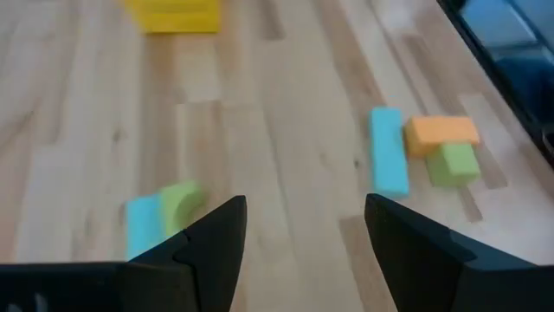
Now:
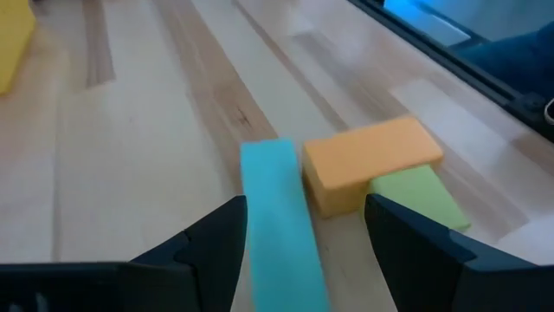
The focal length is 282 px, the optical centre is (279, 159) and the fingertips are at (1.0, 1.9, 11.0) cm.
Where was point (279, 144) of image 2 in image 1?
[392, 112]
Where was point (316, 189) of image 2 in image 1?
[410, 142]
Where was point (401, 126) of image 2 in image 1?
[462, 123]
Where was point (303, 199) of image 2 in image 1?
[402, 146]
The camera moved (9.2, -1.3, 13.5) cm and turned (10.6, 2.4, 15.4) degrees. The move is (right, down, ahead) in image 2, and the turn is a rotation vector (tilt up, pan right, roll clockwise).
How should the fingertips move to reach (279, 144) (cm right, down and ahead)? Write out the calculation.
Match in image 1: (392, 112)
Lens distortion: small
Corrected for the turn = (392, 112) rotated by (-10.6, -2.4, -15.4) degrees = (367, 139)
Disparity in x = 367 - 279 = 88 px
Pixels from centre = 367 - 279 = 88 px
Depth = (focal length × move right - pixels from centre × move ahead) / disparity = (282 × 9.2 - 88 × 13.5) / 88 = (2594.4 - 1188) / 88 = 1406.4 / 88 = 16.0 cm
Right of the camera = (x - centre x) × depth / focal length = (279 - 279) × 16.0 / 282 = 0.0 cm
Down from the camera = (y - centre y) × depth / focal length = (144 - 159) × 16.0 / 282 = -0.9 cm
From the fingertips = (right, down, depth) - fingertips = (0.0, -0.9, 16.0) - (1.0, 1.9, 11.0) = (-1.0, -2.8, 5.0) cm
Between the fingers? no
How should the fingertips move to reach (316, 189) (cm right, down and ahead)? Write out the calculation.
Match in image 1: (410, 142)
Lens distortion: small
Corrected for the turn = (410, 142) rotated by (-10.6, -2.4, -15.4) degrees = (393, 162)
Disparity in x = 393 - 316 = 77 px
Pixels from centre = 393 - 279 = 114 px
Depth = (focal length × move right - pixels from centre × move ahead) / disparity = (282 × 9.2 - 114 × 13.5) / 77 = (2594.4 - 1539) / 77 = 1055.4 / 77 = 13.7 cm
Right of the camera = (x - centre x) × depth / focal length = (316 - 279) × 13.7 / 282 = 1.8 cm
Down from the camera = (y - centre y) × depth / focal length = (189 - 159) × 13.7 / 282 = 1.5 cm
From the fingertips = (right, down, depth) - fingertips = (1.8, 1.5, 13.7) - (1.0, 1.9, 11.0) = (0.8, -0.4, 2.7) cm
Between the fingers? no
